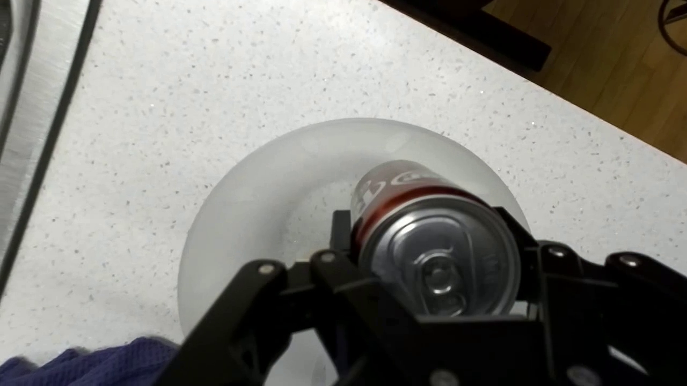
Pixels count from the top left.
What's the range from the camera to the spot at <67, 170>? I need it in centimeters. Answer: Approximately 27.9 centimeters
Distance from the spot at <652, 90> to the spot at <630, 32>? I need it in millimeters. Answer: Approximately 193 millimeters
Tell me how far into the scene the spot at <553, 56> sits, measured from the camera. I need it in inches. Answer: Approximately 46.5 inches
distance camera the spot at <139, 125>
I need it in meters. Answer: Approximately 0.277 meters
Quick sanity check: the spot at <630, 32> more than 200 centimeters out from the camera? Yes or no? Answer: No
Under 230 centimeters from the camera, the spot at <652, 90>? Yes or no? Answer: Yes
